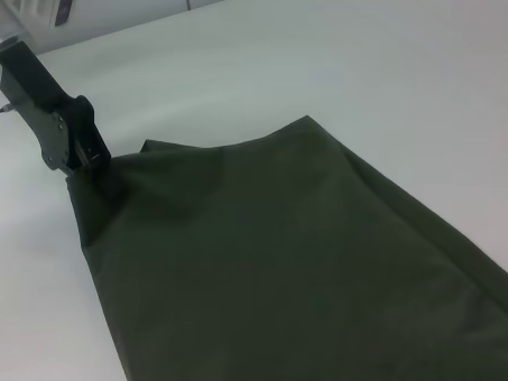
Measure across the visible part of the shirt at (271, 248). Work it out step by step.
Real span ≈ 28.1 cm
Opposite edges: (82, 248), (479, 248)
Apparent span = 479 − 82 = 397 px
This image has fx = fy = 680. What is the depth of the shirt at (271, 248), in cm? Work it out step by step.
Distance = focal length × real span / apparent span = 680 × 28.1 / 397 = 48.1 cm
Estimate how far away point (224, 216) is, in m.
0.517
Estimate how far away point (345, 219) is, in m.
0.495
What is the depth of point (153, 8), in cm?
92.9
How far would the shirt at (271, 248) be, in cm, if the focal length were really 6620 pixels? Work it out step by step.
Distance = focal length × real span / apparent span = 6620 × 28.1 / 397 = 468.6 cm
